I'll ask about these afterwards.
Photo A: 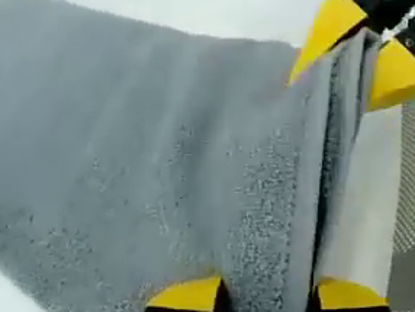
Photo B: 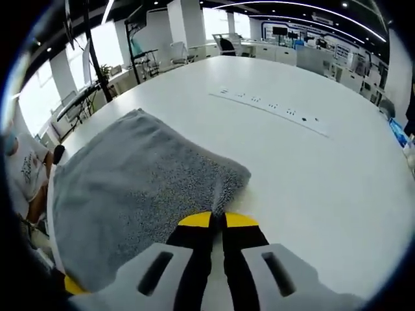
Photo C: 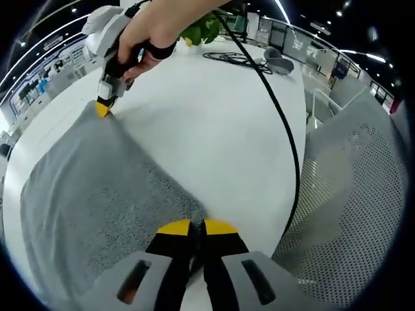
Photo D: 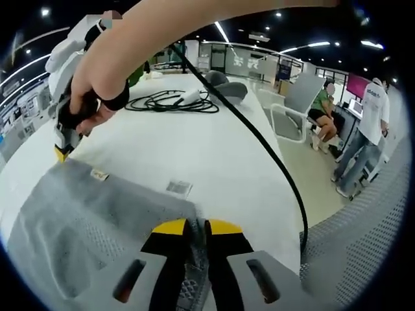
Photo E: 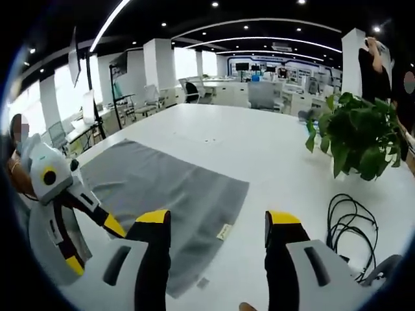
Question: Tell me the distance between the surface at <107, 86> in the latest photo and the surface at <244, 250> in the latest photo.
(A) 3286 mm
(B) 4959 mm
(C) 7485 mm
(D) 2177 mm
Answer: (B)

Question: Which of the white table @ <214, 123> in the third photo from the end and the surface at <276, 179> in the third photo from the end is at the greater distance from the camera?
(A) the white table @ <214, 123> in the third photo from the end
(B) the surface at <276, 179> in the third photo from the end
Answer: (A)

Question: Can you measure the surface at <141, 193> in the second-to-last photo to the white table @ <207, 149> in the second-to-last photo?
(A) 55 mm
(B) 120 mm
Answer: (B)

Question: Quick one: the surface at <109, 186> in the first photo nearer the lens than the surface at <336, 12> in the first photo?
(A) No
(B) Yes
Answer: (A)

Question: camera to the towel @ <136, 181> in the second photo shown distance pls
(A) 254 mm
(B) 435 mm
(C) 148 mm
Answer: (C)

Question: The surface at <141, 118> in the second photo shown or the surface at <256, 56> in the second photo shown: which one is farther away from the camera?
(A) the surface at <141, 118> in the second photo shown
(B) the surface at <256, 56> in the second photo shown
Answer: (B)

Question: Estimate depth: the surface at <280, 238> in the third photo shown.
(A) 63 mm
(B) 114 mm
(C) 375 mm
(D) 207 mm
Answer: (B)

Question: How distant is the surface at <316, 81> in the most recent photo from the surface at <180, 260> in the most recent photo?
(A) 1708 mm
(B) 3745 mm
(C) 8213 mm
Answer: (B)

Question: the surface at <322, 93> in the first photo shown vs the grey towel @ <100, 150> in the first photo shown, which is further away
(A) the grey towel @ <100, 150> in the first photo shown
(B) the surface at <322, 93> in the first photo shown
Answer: (A)

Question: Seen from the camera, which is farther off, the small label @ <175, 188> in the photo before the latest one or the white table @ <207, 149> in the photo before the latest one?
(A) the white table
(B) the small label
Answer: (A)

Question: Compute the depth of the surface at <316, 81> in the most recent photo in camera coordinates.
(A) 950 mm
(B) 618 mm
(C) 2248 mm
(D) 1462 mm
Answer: (C)

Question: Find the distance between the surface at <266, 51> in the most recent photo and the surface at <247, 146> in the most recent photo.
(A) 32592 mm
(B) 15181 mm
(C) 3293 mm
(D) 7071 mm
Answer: (D)

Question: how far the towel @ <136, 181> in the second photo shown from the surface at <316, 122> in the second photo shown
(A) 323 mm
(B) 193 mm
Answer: (A)

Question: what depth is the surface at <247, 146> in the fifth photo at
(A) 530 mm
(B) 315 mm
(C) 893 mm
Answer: (A)

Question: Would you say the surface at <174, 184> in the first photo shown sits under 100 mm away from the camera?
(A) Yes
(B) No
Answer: (B)

